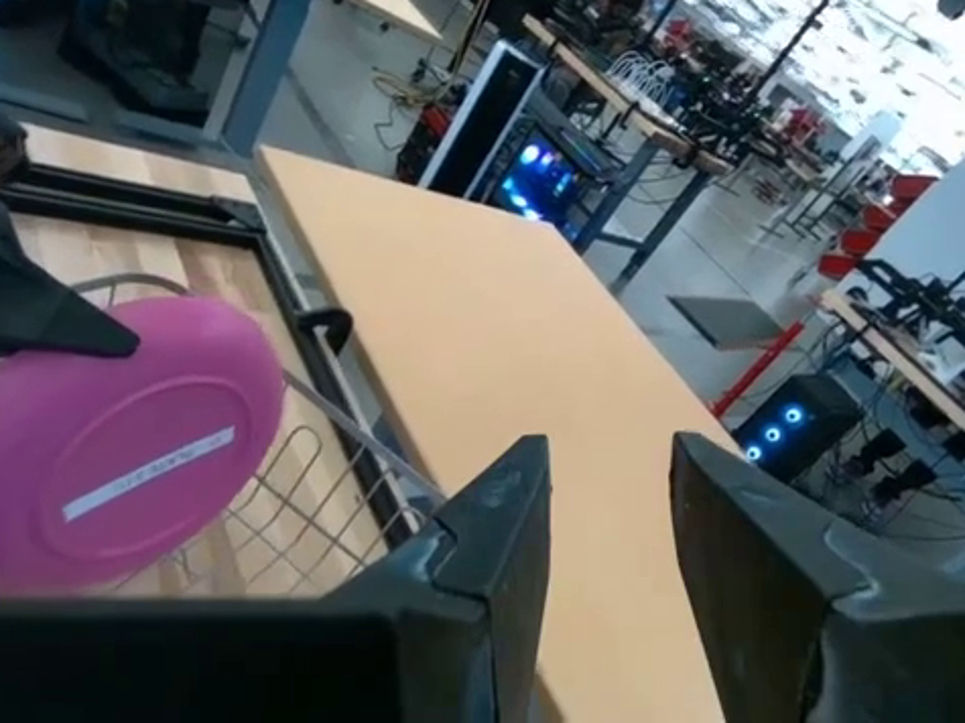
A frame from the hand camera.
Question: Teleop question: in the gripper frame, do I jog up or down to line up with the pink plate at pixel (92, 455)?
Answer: down

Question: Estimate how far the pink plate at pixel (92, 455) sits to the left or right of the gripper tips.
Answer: left: 0.239 metres

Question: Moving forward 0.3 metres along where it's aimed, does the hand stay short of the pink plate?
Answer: no

